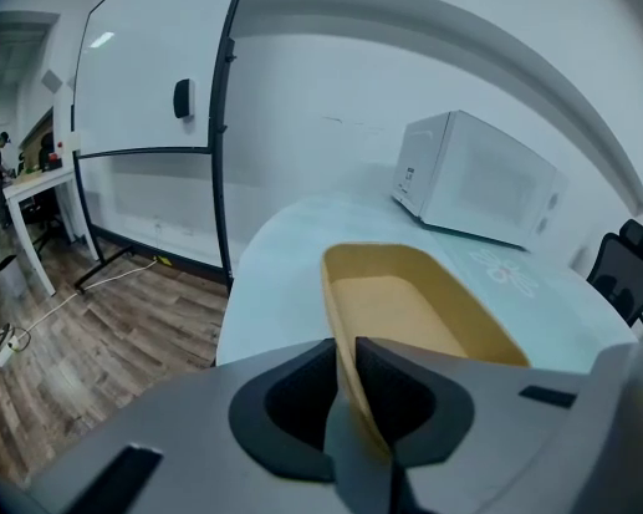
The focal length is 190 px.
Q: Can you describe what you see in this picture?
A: My gripper is at the edge of a yellowish tray on a pale table, with a white microwave behind it and a whiteboard on a black frame to the left.
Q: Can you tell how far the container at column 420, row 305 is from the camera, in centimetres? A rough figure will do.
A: ~15 cm
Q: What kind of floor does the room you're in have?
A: Brown wood-look planks
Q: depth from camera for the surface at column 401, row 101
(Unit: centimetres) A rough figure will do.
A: ~53 cm
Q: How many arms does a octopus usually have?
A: An octopus usually has eight arms.
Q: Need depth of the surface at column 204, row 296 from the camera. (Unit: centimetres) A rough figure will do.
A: ~106 cm
